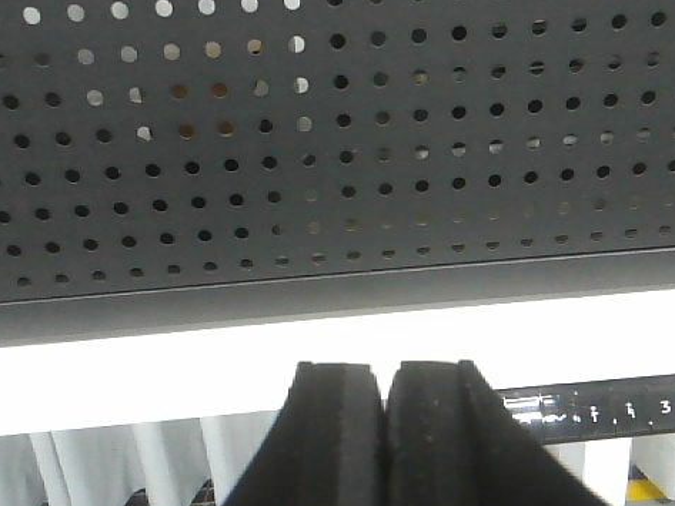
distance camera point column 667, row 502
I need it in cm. 125.5cm
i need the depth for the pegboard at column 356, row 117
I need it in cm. 29.0cm
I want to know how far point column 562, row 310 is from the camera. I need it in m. 0.326m
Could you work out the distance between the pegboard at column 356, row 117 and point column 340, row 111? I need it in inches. 0.3in
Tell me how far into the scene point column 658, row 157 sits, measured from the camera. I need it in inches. 11.8in
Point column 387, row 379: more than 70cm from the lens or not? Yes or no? no
